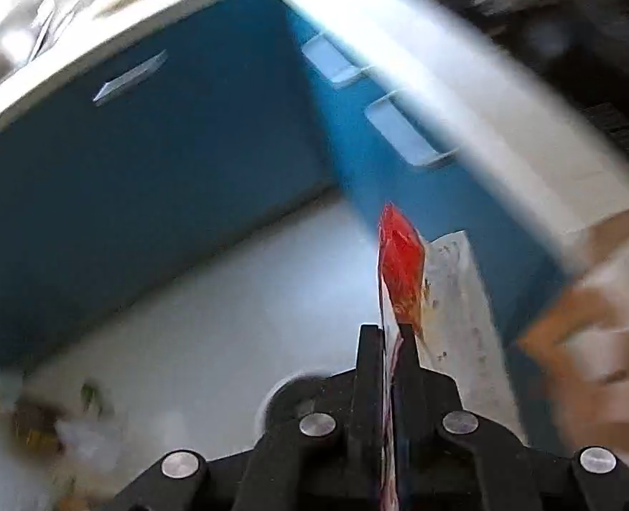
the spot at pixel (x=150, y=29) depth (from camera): 64 cm.
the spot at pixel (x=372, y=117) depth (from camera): 53 cm.
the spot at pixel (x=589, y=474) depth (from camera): 6 cm.
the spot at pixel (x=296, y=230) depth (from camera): 125 cm.
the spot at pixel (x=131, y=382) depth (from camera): 115 cm.
